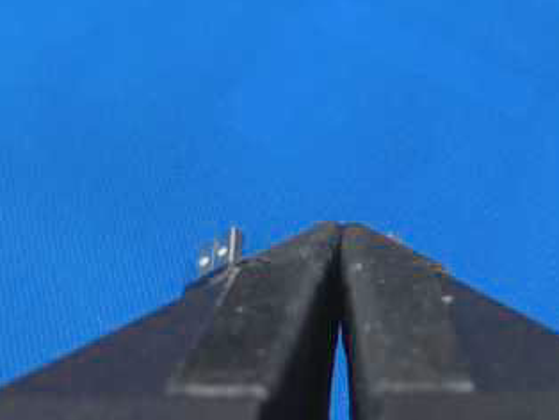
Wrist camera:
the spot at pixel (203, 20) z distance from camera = 0.33 metres
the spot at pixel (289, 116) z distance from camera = 0.31 metres
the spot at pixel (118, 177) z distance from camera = 0.29 metres
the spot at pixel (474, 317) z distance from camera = 0.10 metres
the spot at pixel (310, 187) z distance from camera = 0.30 metres
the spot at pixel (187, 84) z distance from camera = 0.32 metres
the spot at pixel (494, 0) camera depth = 0.36 metres
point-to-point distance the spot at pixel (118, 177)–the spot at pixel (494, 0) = 0.14 metres
